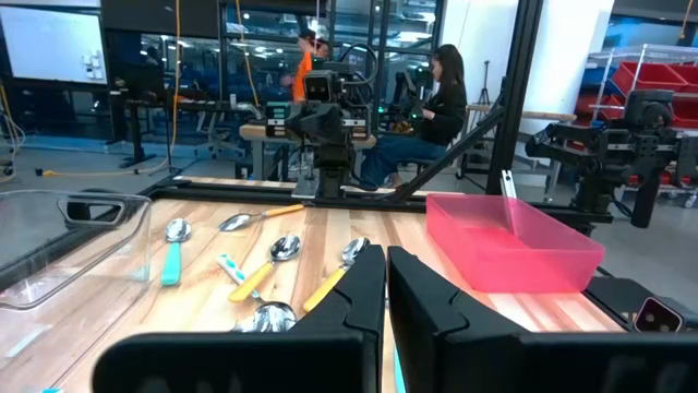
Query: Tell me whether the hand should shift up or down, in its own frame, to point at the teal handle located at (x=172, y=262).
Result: down
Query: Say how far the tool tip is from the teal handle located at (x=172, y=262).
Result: about 44 cm
